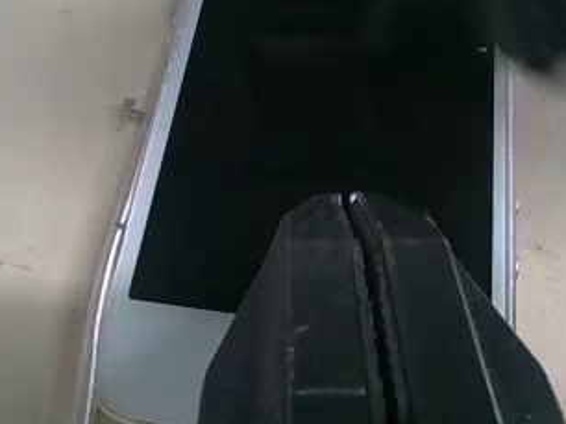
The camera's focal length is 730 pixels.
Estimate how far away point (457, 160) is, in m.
0.111
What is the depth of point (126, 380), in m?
0.092
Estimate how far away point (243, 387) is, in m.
0.062
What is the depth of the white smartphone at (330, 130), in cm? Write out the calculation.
True span ≈ 5.7 cm
Endpoints: (147, 130), (509, 130)
Apparent span = 509 − 147 = 362 px
Distance = focal length × true span / apparent span = 730 × 5.7 / 362 = 11.5 cm
